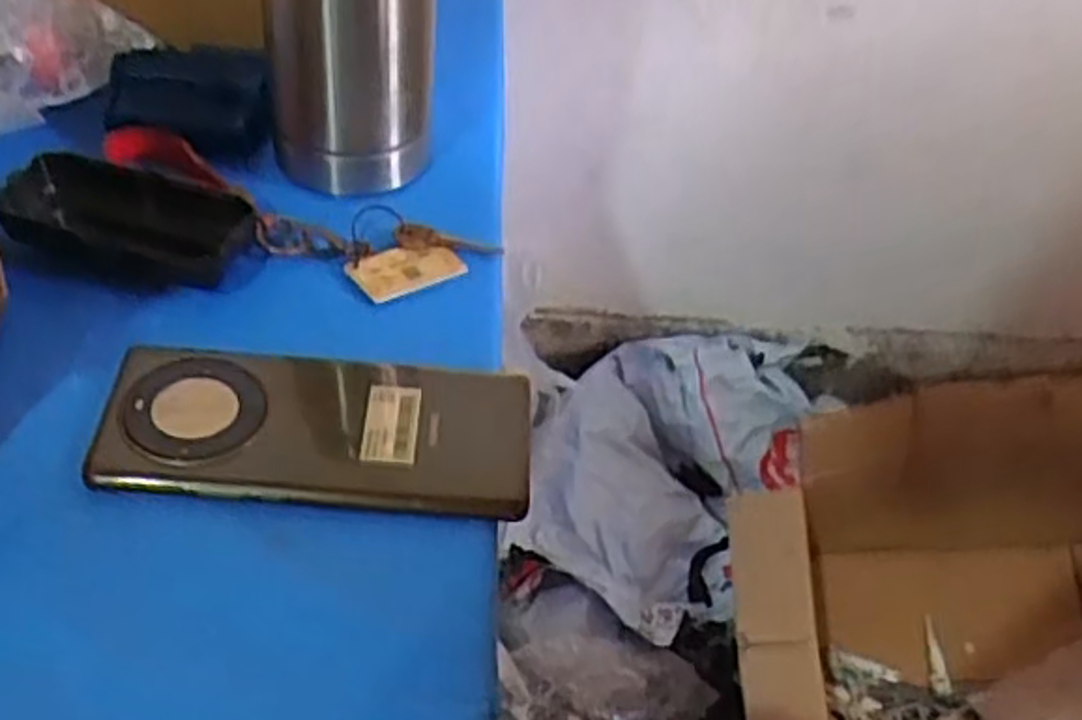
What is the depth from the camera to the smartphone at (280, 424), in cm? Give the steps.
Edges: (102, 416), (532, 449)
True size parallel to the image plane ≈ 16.8 cm
Size in the image = √((532 − 102)² + (449 − 416)²) = 431 px
Focal length ≈ 1050 px
Depth = focal length × true size ÷ size in the image = 1050 × 16.8 ÷ 431 = 40.9 cm
